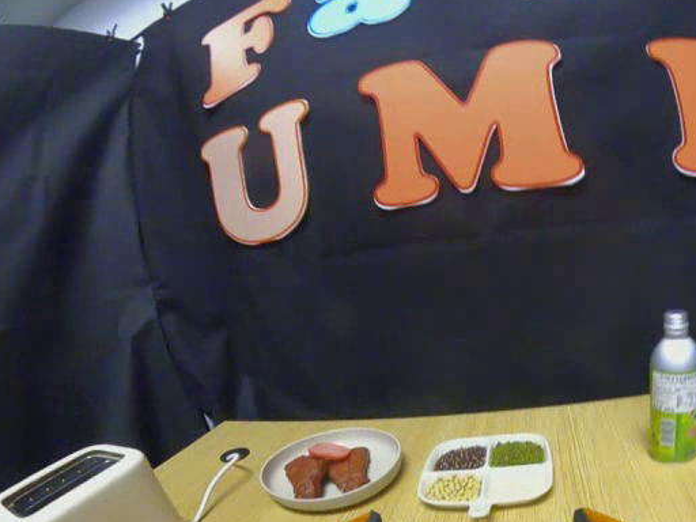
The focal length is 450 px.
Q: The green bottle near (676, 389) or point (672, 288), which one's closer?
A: green bottle near (676, 389)
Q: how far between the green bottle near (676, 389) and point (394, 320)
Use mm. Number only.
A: 532
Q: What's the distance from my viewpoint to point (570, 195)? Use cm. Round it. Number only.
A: 64
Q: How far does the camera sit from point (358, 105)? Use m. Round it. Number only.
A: 0.81
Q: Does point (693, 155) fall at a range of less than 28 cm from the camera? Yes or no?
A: no
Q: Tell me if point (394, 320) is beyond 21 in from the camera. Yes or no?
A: yes
